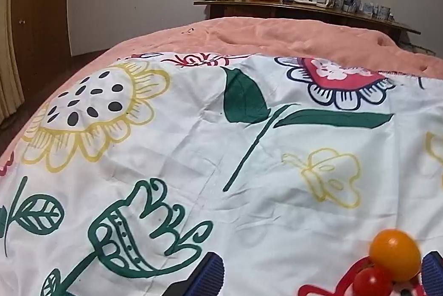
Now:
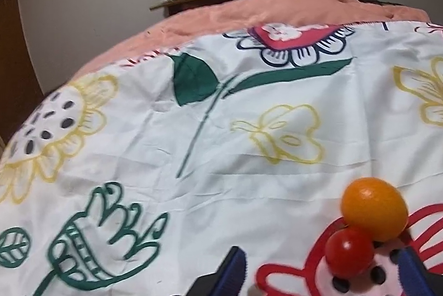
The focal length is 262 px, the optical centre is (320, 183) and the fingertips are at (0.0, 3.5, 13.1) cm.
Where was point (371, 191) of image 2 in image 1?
[397, 241]
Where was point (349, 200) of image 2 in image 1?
[378, 245]
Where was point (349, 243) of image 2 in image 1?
[375, 278]
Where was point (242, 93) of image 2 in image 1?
[293, 127]
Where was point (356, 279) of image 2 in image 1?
out of view
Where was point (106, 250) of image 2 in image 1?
[147, 243]
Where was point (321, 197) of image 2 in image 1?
[352, 238]
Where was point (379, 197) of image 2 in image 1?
[401, 246]
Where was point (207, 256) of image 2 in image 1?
[255, 271]
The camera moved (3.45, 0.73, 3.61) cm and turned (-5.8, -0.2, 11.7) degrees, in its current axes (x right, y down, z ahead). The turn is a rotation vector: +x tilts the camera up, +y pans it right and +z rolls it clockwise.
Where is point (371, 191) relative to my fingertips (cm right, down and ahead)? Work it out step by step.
Same point in image 1: (397, 241)
Lens distortion: too large to triangulate
Depth ≈ 15.8 cm
Right of the camera = (x - centre x) * depth / focal length = (371 - 320) * 15.8 / 262 = 3.1 cm
Down from the camera = (y - centre y) * depth / focal length = (191 - 183) * 15.8 / 262 = 0.5 cm
Offset = (right, down, depth) - fingertips = (3.1, 0.5, 15.8) - (0.0, 3.5, 13.1) = (3.1, -3.0, 2.7) cm
Between the fingers? no
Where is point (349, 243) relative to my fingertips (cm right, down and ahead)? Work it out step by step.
Same point in image 1: (375, 278)
Lens distortion: too large to triangulate
Depth ≈ 14.4 cm
Right of the camera = (x - centre x) * depth / focal length = (349 - 320) * 14.4 / 262 = 1.6 cm
Down from the camera = (y - centre y) * depth / focal length = (243 - 183) * 14.4 / 262 = 3.3 cm
Offset = (right, down, depth) - fingertips = (1.6, 3.3, 14.4) - (0.0, 3.5, 13.1) = (1.6, -0.2, 1.3) cm
Between the fingers? maybe
